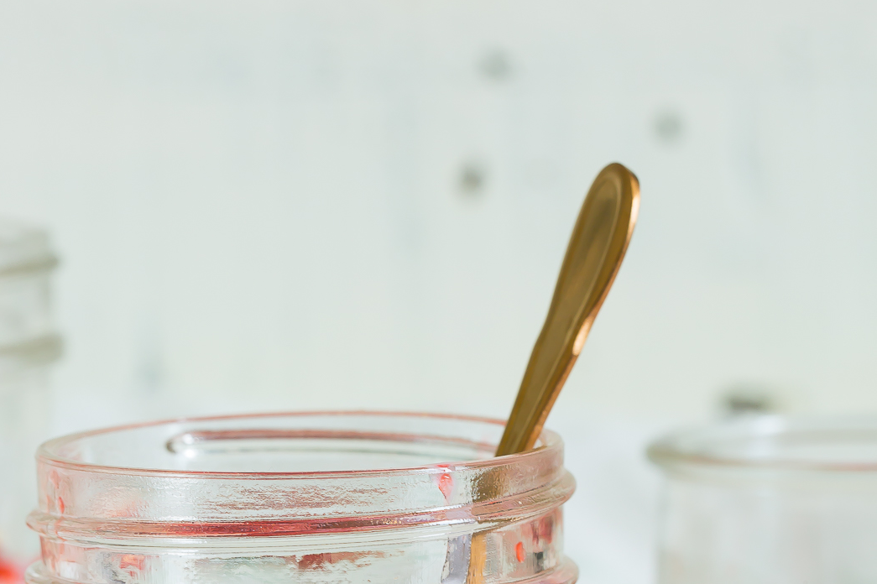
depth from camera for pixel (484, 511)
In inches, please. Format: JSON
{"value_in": 15.3}
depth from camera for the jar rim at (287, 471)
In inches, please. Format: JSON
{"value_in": 15.9}
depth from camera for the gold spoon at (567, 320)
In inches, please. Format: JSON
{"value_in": 15.8}
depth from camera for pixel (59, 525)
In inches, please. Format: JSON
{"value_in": 15.7}
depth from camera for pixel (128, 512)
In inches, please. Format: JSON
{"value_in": 15.3}
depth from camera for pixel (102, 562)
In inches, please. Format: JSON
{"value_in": 15.6}
